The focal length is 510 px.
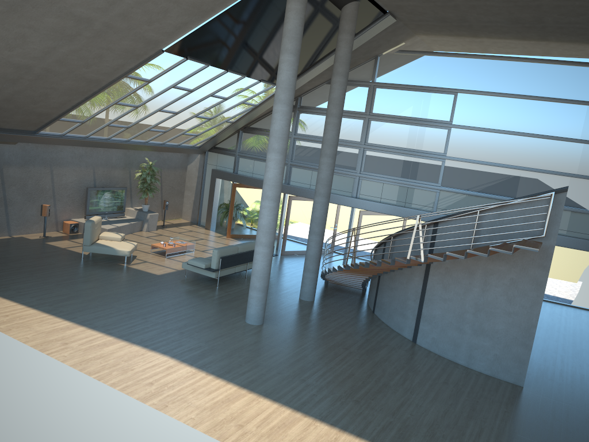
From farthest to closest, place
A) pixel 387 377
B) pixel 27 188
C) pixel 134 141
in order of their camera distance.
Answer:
1. pixel 134 141
2. pixel 27 188
3. pixel 387 377

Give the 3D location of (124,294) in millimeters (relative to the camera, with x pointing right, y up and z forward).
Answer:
(-3650, -1587, 10955)

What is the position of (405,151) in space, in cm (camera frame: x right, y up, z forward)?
(324, 204, 1491)

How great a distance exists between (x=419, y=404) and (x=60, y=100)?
10061 millimetres

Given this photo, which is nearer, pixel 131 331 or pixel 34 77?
pixel 131 331

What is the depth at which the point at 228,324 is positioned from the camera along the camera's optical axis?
10.1m

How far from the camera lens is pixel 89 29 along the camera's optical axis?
9335 mm

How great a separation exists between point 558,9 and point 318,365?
8.61 metres

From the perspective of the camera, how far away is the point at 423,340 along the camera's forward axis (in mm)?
10365

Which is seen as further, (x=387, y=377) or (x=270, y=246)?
(x=270, y=246)

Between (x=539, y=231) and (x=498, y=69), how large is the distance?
262 inches

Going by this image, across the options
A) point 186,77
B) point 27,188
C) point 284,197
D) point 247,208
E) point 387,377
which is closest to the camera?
point 387,377

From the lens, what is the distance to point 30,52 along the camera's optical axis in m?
9.52

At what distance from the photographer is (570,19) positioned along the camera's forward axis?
36.0 feet

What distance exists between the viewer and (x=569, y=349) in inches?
452

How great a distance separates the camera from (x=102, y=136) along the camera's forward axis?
48.6ft

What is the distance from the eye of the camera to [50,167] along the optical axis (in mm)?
15033

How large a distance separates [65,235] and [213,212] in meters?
5.36

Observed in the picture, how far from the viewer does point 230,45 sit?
11565 mm

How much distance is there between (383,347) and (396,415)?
2599mm

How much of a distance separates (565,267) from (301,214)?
12.8 metres

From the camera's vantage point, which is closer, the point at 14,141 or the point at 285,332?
the point at 285,332

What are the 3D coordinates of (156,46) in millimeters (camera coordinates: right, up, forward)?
(-2902, 3650, 10700)
